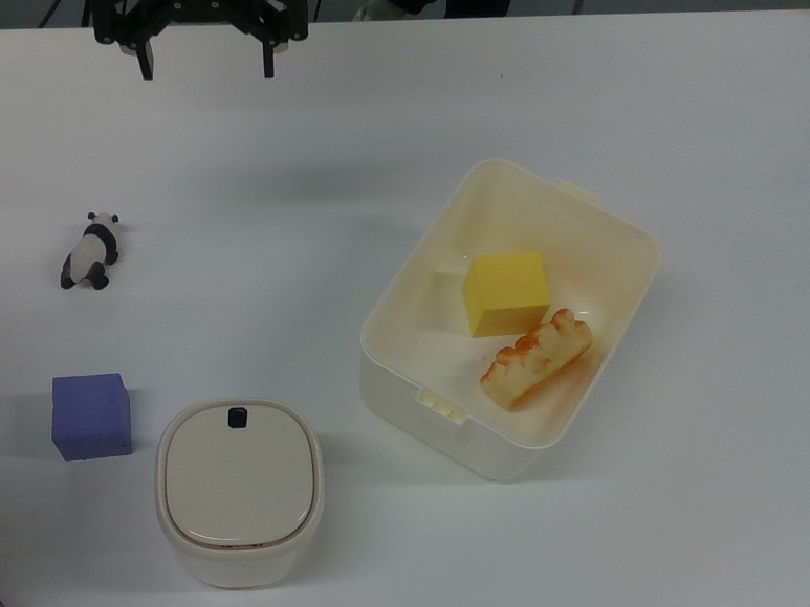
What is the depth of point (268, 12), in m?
0.668
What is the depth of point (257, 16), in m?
0.651
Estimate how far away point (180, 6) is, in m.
0.624
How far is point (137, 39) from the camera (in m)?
0.665
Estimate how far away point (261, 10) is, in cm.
65.5
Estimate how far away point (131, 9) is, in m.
0.667
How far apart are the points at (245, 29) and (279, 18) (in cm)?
3.2
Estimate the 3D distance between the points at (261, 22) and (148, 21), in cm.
7.8
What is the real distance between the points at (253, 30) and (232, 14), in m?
0.021
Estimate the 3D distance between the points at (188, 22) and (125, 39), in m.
0.049
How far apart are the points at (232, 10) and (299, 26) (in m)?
0.051
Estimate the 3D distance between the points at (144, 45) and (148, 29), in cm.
3.4
